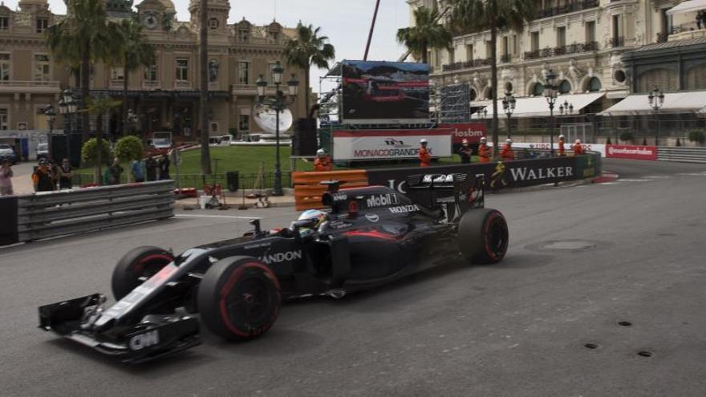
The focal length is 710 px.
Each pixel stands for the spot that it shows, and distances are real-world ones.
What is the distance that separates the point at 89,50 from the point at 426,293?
1383 inches

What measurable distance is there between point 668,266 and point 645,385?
4.69m

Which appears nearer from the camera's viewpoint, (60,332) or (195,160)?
(60,332)

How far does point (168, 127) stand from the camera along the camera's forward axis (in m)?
70.0

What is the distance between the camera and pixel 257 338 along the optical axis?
649 cm

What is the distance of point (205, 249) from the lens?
7012 millimetres

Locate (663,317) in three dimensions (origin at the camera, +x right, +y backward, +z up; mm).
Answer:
(3034, -6906, -1162)

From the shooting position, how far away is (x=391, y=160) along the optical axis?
112 ft

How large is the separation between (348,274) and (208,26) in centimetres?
6651

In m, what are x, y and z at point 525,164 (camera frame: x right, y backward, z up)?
(6.14, -25.08, 1.23)

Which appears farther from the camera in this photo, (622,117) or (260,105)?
(622,117)

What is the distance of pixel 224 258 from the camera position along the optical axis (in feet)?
21.8

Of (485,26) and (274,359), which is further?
(485,26)

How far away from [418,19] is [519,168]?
1051 inches

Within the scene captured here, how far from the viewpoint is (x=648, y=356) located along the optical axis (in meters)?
5.76

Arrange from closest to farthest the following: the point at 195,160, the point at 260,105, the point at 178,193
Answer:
the point at 178,193
the point at 260,105
the point at 195,160

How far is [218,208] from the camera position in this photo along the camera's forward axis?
2108 centimetres

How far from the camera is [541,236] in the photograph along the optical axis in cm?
1264

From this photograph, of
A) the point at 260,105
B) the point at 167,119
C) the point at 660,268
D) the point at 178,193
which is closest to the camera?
the point at 660,268

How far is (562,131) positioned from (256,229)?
4870 cm

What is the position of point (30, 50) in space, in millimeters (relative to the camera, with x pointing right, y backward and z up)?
(-29862, -65438, 13760)

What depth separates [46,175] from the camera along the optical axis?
18641 mm

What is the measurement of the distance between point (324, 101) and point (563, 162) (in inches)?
519
